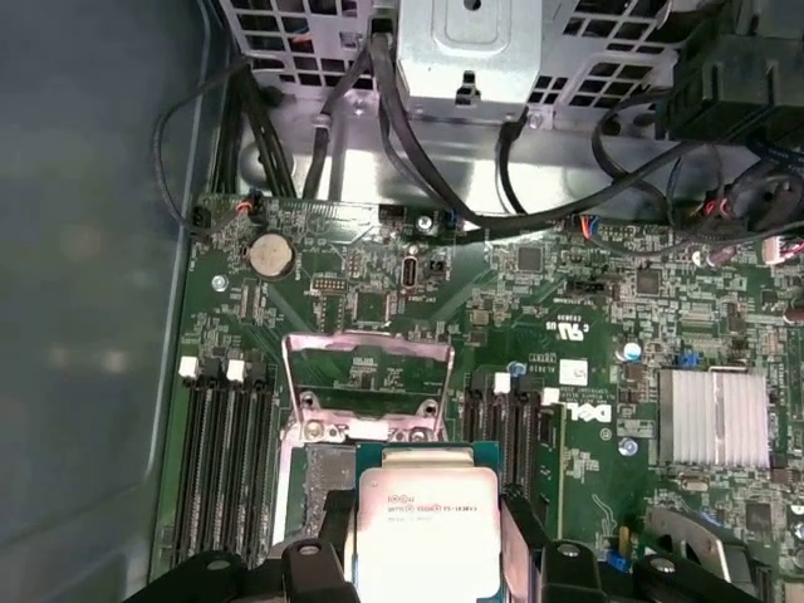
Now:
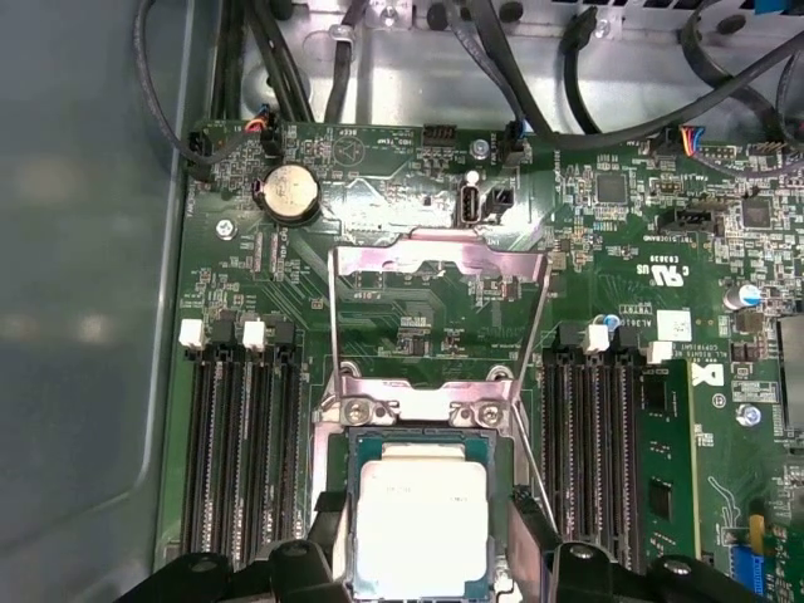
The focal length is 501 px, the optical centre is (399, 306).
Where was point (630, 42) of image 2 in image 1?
[559, 131]
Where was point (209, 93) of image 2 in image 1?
[211, 167]
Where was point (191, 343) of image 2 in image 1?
[188, 375]
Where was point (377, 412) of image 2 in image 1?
[330, 432]
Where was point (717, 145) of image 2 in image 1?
[621, 224]
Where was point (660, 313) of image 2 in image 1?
[562, 362]
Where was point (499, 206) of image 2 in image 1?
[434, 273]
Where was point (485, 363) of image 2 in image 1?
[418, 397]
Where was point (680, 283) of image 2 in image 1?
[580, 338]
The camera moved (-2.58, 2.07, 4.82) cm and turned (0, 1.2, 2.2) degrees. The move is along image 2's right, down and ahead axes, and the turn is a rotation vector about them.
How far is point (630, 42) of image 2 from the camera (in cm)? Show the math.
Same point in image 1: (559, 131)
Lens distortion: small
Corrected for the turn = (559, 131) rotated by (0, -1.2, -2.2) degrees = (541, 126)
Disparity in x = 541 - 630 = -89 px
Pixels from centre = 541 - 399 = 142 px
Depth = (focal length * move right - pixels from centre * move ahead) / disparity = (501 * (-2.58) - 142 * 4.82) / (-89) = (-1292.58 - 684.44) / (-89) = -1977.02 / (-89) = 22.2 cm
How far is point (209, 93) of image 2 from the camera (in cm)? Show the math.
Same point in image 1: (211, 167)
Lens distortion: small
Corrected for the turn = (211, 167) rotated by (0, -1.2, -2.2) degrees = (194, 173)
Disparity in y = 173 - 93 = 80 px
Pixels from centre = 173 - 306 = -133 px
Depth = (focal length * move down - pixels from centre * move ahead) / disparity = (501 * 2.07 - (-133) * 4.82) / 80 = (1037.07 - (-641.06)) / 80 = 1678.13 / 80 = 21.0 cm
